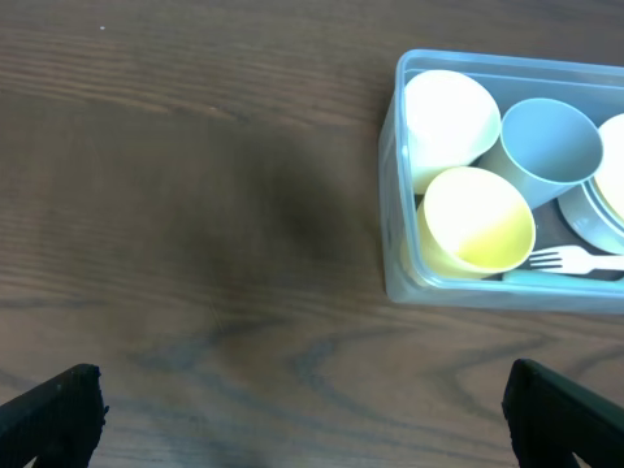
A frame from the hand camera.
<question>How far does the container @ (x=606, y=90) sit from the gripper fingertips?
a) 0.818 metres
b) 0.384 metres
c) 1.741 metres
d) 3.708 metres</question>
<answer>b</answer>
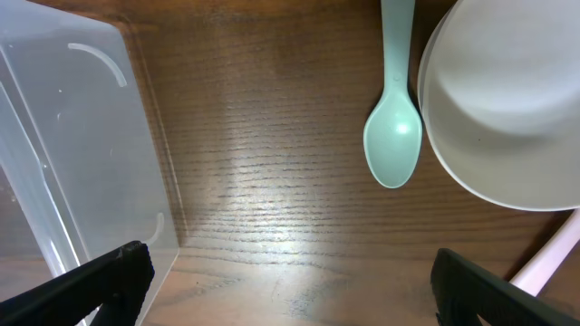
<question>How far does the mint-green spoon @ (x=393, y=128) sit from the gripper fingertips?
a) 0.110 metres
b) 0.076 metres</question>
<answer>a</answer>
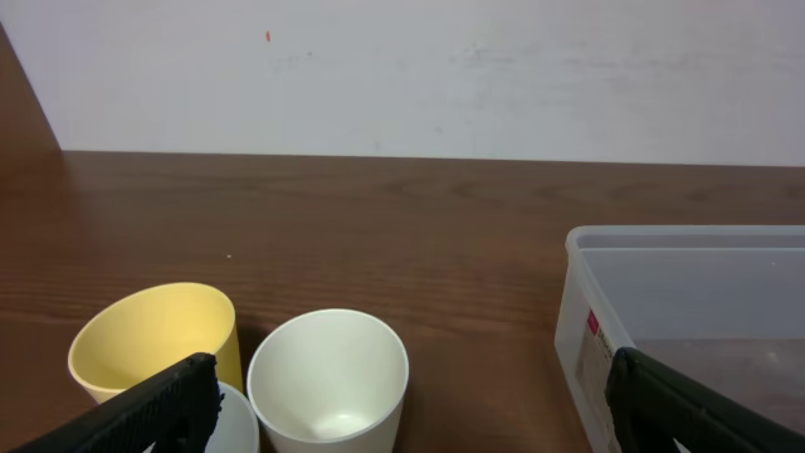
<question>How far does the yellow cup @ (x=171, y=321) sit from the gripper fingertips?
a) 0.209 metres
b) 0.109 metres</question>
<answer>a</answer>
